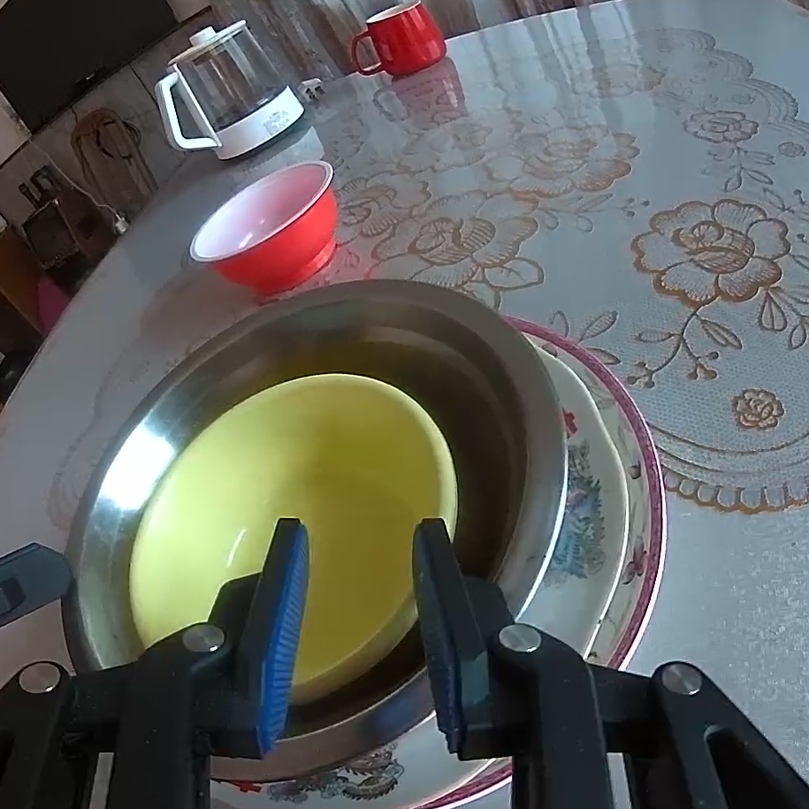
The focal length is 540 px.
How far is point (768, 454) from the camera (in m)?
0.156
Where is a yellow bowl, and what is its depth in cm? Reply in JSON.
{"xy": [348, 456], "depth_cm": 18.0}
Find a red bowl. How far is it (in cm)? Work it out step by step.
Pixel: (270, 248)
Opposite edges: (212, 265), (335, 203)
Span in the image = √((335 - 212)² + (265 - 203)²) = 138 px
Real span ≈ 9.1 cm
Distance = focal length · real span / span in the image = 540 · 9.1 / 138 = 35.6 cm
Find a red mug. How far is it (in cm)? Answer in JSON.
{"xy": [407, 41], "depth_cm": 58.2}
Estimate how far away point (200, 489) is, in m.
0.192
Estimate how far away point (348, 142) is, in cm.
52.5
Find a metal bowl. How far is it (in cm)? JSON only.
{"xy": [426, 340], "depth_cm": 17.8}
